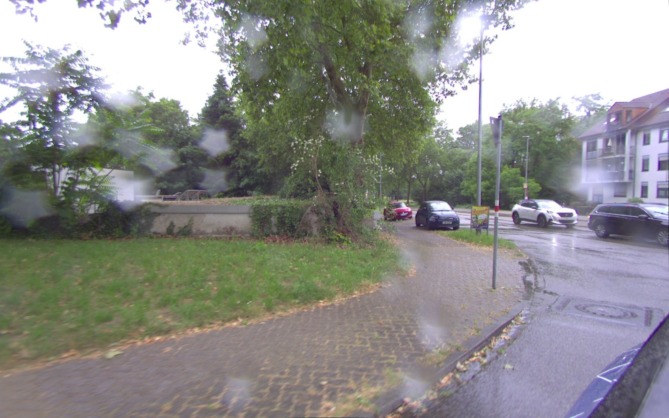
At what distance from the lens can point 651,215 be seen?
12687mm

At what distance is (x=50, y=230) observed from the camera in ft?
30.1

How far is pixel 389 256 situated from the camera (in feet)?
28.0

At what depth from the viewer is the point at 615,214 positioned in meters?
14.2

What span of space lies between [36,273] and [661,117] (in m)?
49.3

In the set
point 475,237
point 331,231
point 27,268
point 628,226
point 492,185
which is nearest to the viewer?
point 27,268

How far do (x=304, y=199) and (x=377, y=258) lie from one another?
12.7ft

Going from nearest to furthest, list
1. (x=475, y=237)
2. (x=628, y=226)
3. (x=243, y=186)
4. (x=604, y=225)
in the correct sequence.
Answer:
(x=475, y=237), (x=628, y=226), (x=604, y=225), (x=243, y=186)

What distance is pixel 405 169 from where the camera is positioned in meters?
72.5

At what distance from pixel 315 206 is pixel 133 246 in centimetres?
452

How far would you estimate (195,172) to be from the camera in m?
38.6

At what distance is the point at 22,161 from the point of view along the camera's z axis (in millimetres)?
9285

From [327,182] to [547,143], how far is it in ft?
171

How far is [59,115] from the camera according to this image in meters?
9.03

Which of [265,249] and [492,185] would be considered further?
[492,185]

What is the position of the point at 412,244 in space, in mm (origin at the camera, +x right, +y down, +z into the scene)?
(2851, 1298, 12003)

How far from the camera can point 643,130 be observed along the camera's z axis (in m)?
37.0

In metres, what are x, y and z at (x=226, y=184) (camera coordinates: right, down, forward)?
(-11.12, -2.10, 37.12)

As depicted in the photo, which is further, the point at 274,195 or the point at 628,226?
the point at 628,226

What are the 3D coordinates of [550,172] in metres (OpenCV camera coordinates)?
(31.73, -4.52, 49.78)

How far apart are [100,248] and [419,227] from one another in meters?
16.0

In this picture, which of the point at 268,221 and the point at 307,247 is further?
the point at 268,221

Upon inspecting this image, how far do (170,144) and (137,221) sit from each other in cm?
3033
